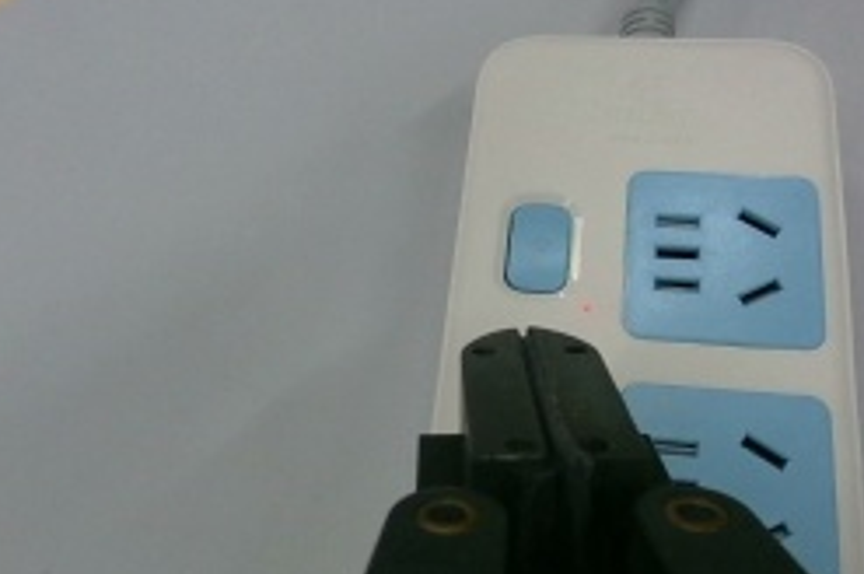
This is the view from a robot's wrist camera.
1. If I pad the canvas so the power strip ends up centred, which side needs the extra padding, left or right?
right
2. If the image centre were the origin and the x-axis pointed left, would the power strip's x value be negative or positive?
negative
